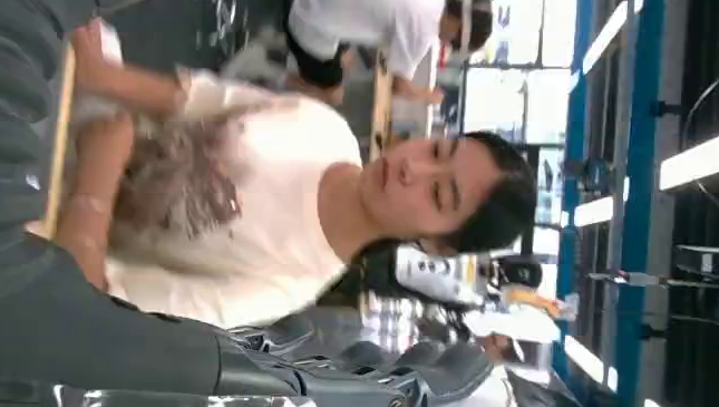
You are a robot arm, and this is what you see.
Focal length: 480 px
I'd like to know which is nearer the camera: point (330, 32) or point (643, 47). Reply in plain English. Looking at point (330, 32) and point (643, 47), the camera sits closer to point (330, 32).
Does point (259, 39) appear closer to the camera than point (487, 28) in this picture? No.
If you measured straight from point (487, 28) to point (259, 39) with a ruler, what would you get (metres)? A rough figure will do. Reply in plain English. Point (487, 28) and point (259, 39) sit about 1.2 meters from each other.
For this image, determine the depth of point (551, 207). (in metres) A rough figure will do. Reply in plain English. Point (551, 207) has a depth from the camera of 4.4 meters.
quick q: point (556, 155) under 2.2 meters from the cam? No.
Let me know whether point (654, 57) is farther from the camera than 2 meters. Yes.
